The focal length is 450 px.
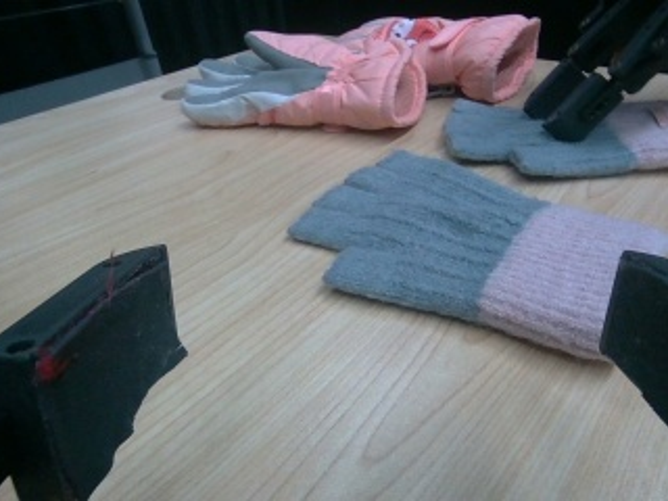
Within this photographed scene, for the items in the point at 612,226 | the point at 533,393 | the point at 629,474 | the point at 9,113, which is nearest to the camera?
the point at 629,474

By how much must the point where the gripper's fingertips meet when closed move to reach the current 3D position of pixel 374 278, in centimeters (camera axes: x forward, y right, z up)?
(7.4, 0.4, -0.4)

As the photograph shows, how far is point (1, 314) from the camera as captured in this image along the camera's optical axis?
20.5cm

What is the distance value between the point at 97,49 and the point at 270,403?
1894 mm

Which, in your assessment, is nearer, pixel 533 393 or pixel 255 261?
pixel 533 393

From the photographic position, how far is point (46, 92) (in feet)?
5.188

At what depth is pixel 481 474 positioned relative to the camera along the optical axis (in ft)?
0.417

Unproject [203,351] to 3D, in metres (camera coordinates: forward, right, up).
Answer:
(0.176, -0.050, -0.039)

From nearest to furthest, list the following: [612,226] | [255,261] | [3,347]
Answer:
[3,347], [612,226], [255,261]

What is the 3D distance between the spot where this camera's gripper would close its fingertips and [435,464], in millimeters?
60

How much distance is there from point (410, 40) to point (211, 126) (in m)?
0.182

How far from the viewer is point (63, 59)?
1615 mm

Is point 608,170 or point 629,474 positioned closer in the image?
point 629,474

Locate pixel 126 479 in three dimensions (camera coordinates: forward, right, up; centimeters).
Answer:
(13.7, -6.2, -6.9)

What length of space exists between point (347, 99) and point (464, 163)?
94 millimetres

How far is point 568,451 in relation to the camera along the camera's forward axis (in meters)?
0.130

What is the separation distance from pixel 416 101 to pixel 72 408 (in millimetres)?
315

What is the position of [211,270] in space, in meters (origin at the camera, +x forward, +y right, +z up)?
(0.217, -0.058, -0.009)

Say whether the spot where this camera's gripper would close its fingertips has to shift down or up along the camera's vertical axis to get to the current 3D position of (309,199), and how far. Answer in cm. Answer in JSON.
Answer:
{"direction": "up", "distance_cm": 3.7}

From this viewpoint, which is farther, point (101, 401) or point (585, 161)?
point (585, 161)

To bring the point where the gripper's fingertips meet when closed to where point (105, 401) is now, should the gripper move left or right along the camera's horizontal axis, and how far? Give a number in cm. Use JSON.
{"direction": "left", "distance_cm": 4.8}

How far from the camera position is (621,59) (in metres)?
0.239

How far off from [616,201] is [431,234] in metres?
0.109

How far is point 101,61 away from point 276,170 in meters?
1.730

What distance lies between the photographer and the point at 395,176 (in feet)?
0.832

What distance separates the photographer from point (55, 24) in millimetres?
1568

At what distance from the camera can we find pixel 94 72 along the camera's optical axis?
1651 mm
